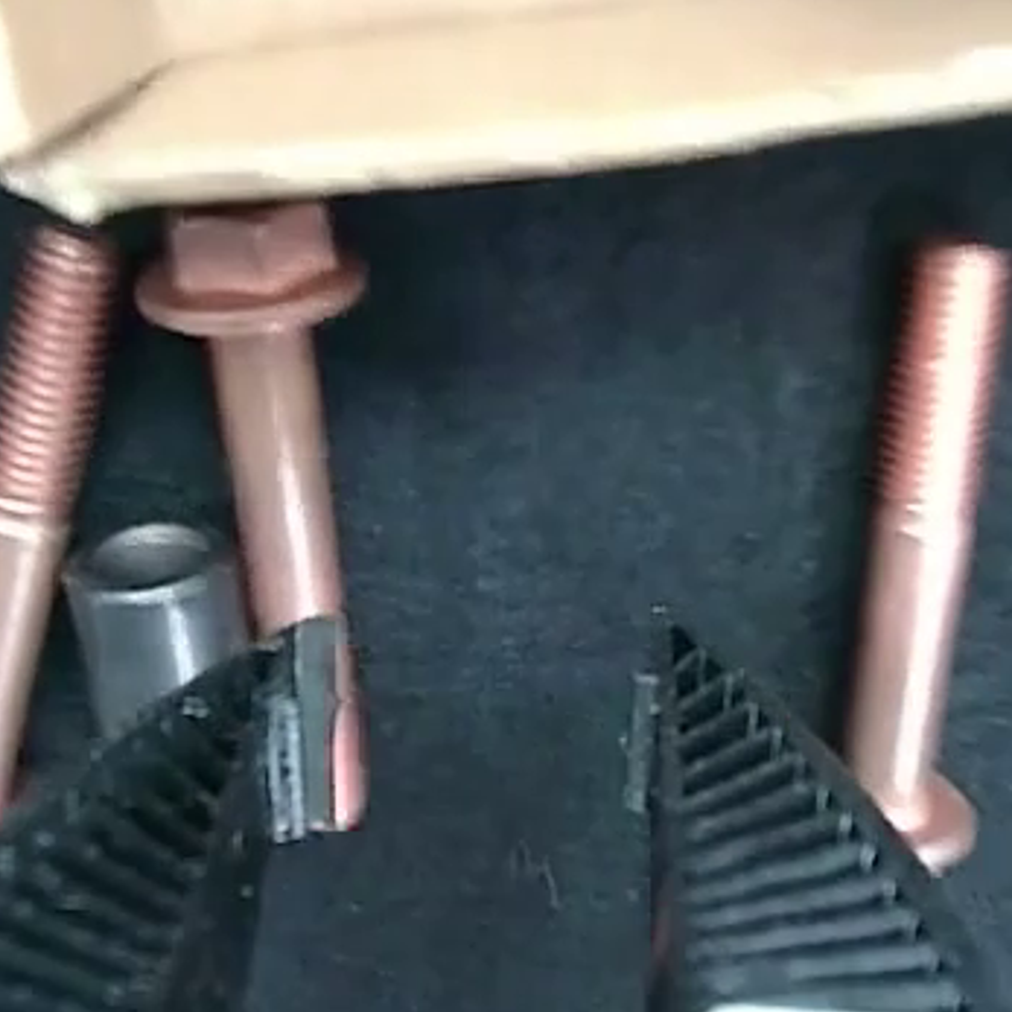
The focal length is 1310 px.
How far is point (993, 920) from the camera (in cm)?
16.3
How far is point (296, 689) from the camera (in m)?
0.12
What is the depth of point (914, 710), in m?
0.15
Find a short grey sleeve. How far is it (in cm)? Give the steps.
Location: (147, 610)
Endpoints: (76, 641), (241, 604)
Apparent size = √((241 − 76)² + (641 − 604)²) = 169 px
True size ≈ 1.8 cm
Depth = focal length × true size ÷ apparent size = 1310 × 1.8 ÷ 169 = 14.0 cm
